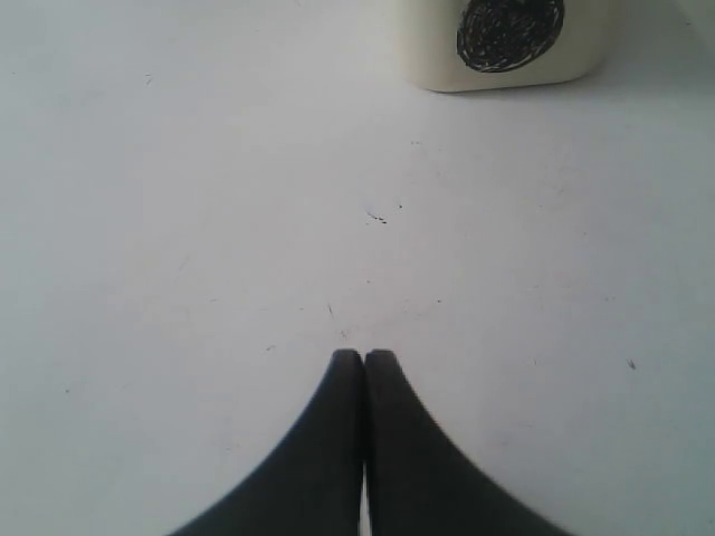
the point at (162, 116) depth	420 millimeters
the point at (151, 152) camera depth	389 millimeters
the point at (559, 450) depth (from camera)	222 millimeters
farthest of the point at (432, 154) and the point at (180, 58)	the point at (180, 58)
